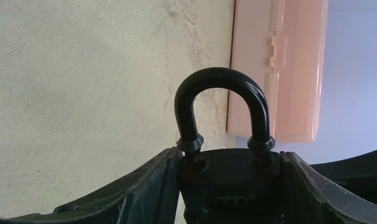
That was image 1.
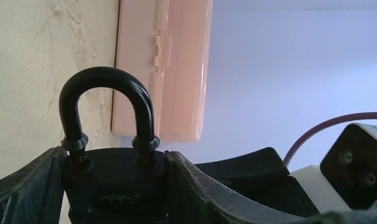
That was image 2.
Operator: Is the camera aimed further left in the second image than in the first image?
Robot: no
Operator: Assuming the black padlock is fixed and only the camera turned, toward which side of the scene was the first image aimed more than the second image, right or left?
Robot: left
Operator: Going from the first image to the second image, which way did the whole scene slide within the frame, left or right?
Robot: left
